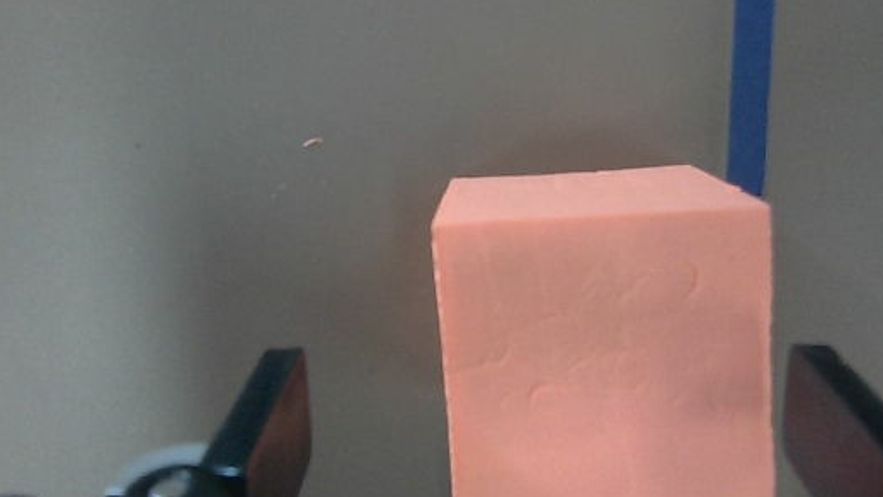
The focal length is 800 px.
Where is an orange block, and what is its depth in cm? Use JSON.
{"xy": [603, 295], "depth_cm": 14.8}
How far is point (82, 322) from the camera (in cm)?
21.0
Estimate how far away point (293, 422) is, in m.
0.136
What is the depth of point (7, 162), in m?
0.204
